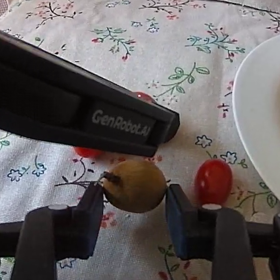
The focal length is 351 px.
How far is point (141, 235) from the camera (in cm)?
16.8
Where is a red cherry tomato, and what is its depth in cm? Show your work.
Location: (213, 182)
Endpoints: (194, 181), (233, 181)
Size in pixels = 233 - 194 = 39 px
Actual size ≈ 2.0 cm
Distance from the camera = focal length × actual size / size in pixels = 351 × 2.0 / 39 = 18.0 cm
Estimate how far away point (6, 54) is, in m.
0.075
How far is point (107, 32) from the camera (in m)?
0.300
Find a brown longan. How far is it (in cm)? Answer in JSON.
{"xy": [139, 184], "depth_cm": 13.3}
